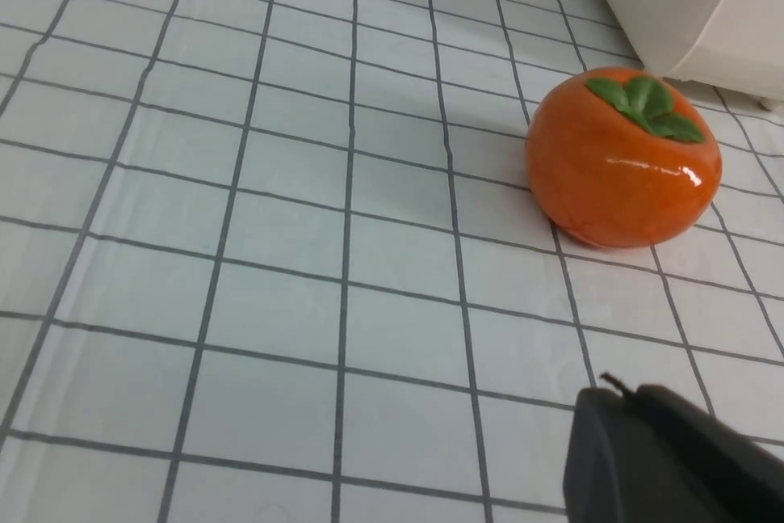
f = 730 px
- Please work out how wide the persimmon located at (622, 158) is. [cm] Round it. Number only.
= 8
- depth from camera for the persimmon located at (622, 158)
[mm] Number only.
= 275
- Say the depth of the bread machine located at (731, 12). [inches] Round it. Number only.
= 15
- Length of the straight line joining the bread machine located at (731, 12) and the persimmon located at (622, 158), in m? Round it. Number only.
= 0.16
